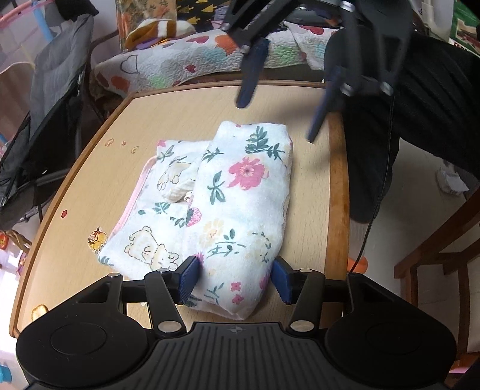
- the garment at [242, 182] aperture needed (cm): 7.3
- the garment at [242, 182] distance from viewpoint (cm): 16.5
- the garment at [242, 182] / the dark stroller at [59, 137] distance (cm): 68.8
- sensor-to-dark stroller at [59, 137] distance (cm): 51.2
